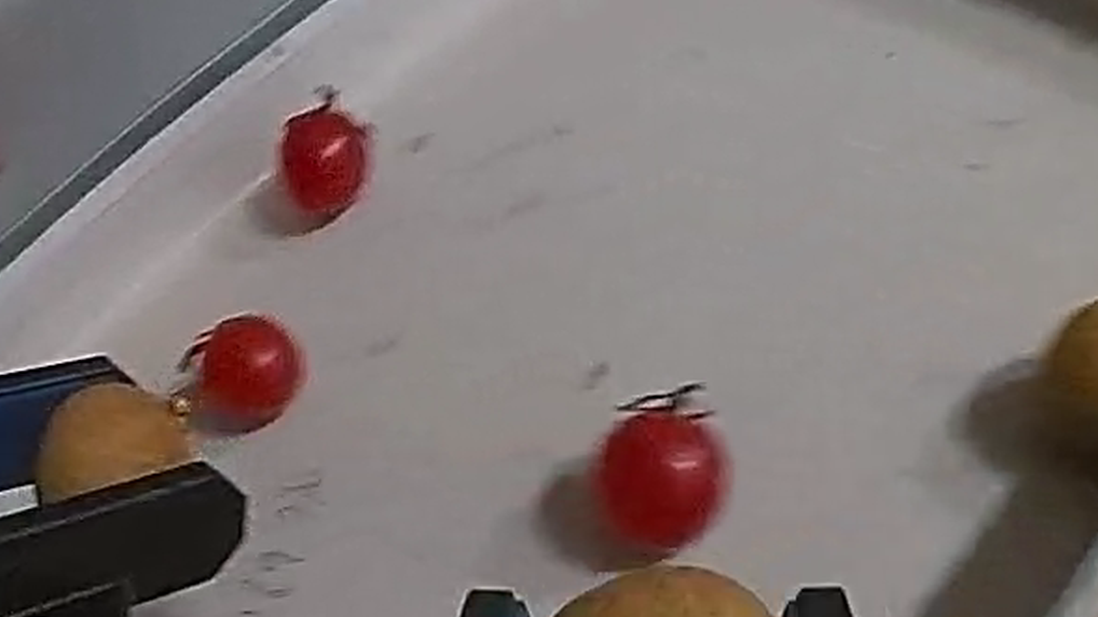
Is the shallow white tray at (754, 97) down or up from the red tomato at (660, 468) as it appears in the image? up
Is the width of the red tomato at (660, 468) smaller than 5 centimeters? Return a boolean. true
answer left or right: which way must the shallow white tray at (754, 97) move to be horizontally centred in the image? left
